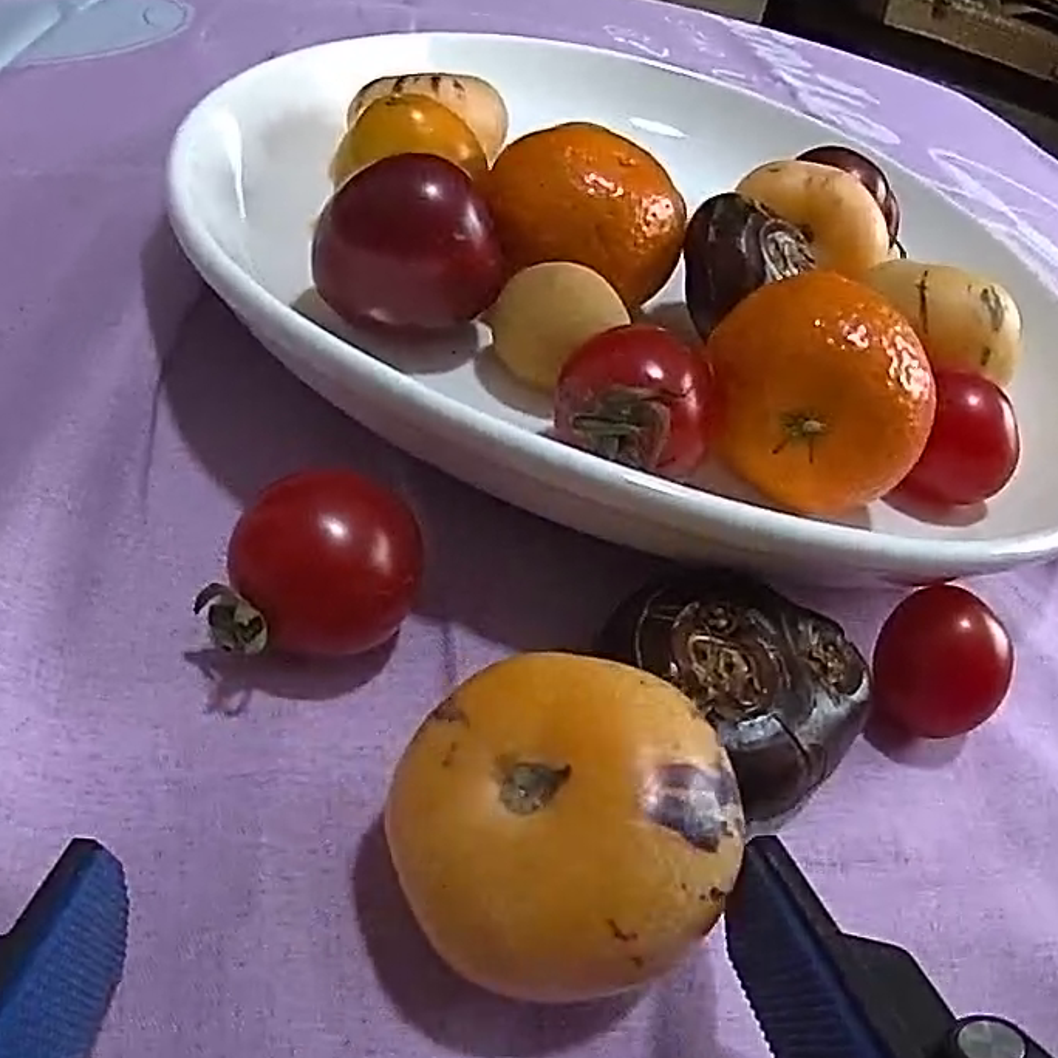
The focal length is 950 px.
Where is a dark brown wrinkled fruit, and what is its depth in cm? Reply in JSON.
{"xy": [740, 249], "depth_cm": 19.9}
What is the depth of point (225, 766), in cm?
14.2
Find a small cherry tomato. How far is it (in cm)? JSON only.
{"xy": [941, 659], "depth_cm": 15.1}
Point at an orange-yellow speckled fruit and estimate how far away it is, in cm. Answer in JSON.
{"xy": [565, 828], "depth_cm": 10.2}
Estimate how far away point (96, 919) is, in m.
0.101
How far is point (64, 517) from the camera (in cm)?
17.0
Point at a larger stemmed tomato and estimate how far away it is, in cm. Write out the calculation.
Location: (322, 559)
Opposite edges: (226, 563), (426, 563)
Span in the image = 426 - 226 = 200 px
Physical span: about 3.1 cm
Depth = focal length * physical span / span in the image = 950 * 3.1 / 200 = 14.7 cm
